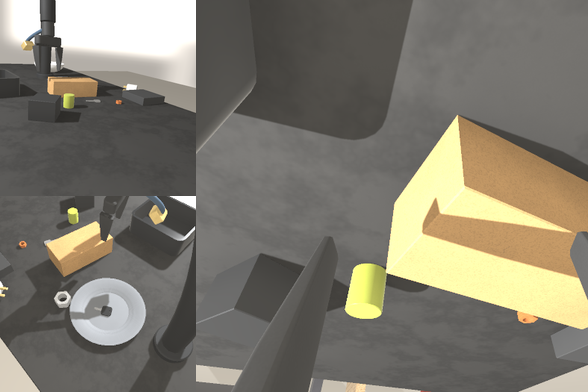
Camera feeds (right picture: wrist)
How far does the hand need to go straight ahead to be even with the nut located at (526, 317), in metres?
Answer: 0.100
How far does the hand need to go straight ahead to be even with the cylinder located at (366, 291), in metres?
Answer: 0.074
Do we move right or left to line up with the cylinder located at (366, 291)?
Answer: left
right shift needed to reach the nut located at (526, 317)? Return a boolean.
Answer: true
